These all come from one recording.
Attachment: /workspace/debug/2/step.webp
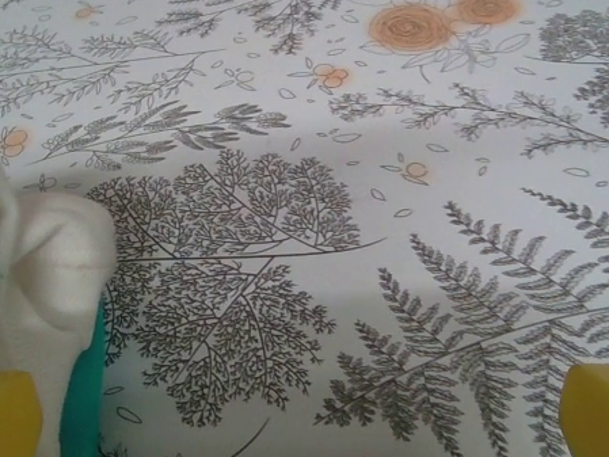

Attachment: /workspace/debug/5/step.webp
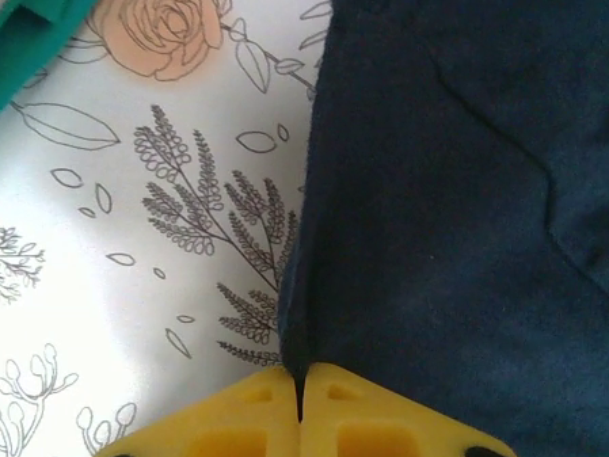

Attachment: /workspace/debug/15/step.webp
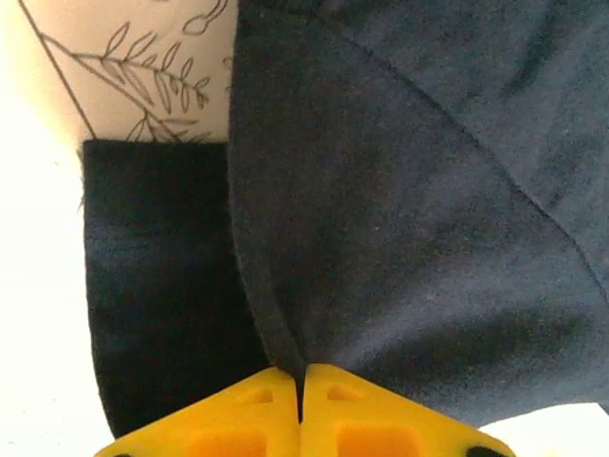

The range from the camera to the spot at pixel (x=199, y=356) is 12.9 cm.
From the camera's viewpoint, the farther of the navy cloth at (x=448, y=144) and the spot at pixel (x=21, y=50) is the navy cloth at (x=448, y=144).
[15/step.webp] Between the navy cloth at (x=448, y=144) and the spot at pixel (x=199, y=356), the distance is 7.9 cm.
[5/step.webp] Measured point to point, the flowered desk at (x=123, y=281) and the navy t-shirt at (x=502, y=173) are 8.8 cm apart.
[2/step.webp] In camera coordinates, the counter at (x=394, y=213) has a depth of 19.3 cm.
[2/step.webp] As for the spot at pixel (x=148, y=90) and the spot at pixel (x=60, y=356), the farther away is the spot at pixel (x=148, y=90).
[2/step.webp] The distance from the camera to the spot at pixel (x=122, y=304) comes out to 17.9 cm.
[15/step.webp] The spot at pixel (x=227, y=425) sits 7.3 cm from the camera.
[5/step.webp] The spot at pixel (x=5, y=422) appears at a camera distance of 12.2 cm.
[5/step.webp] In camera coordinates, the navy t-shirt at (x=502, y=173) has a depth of 11.7 cm.
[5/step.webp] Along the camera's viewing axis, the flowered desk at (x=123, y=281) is 12.0 cm out.
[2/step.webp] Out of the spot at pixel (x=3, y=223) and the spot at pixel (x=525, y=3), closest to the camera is the spot at pixel (x=3, y=223).
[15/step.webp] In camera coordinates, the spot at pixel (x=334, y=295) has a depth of 12.8 cm.
